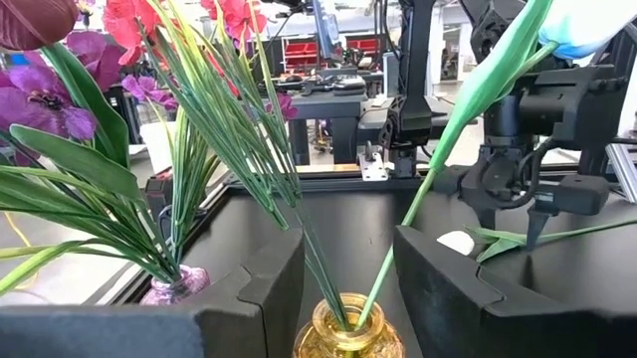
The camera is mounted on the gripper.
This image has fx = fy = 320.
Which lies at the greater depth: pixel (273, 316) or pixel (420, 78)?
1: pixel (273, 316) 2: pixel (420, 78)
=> 2
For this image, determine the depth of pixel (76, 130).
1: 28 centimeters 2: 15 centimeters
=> 2
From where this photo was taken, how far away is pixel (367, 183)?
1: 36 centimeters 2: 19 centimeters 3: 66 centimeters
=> 3
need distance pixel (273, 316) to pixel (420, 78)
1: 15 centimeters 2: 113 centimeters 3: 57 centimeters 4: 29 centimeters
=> 3
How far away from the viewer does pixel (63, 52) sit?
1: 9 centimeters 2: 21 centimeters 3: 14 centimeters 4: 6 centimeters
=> 3
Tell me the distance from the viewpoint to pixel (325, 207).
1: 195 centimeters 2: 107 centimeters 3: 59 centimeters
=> 3
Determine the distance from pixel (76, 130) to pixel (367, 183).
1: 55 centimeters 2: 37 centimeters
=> 1
